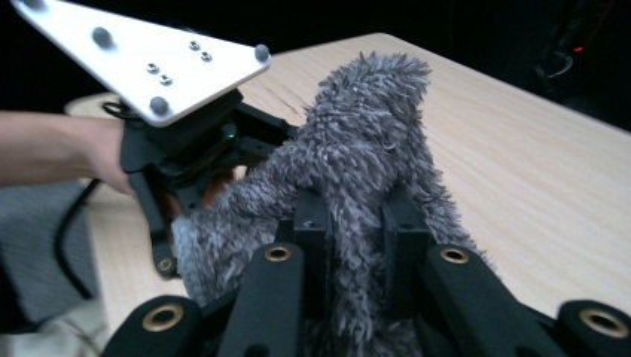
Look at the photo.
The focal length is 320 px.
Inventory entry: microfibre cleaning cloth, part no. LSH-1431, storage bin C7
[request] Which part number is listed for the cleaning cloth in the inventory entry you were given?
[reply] LSH-1431
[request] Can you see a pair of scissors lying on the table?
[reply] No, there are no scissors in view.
[request] In this image, which is closer: point column 23, row 253 or point column 612, row 255?
[reply] point column 612, row 255
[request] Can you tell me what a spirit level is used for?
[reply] A spirit level is used to check whether a surface is perfectly horizontal or vertical.
[request] Camera distance of point column 340, row 250? Roughly is fine.
[reply] 80 mm
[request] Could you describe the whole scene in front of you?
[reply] A shaggy grey cloth is held in the black jaws of a gripper above a light wooden table. On the left, a person's arm reaches in beside a second black gripper device, which has a white plate with grey round markers on top. The background is mostly dark, with a small red light at the upper right.
[request] As seen in the photo, which lies farther from the camera: point column 360, row 207 or point column 487, row 197?
[reply] point column 487, row 197
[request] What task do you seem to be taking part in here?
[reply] Handling or folding a fluffy cloth
[request] Between the shaggy grey cloth at column 365, row 149 and point column 484, row 60, which is further from where the shot was taken?
[reply] point column 484, row 60
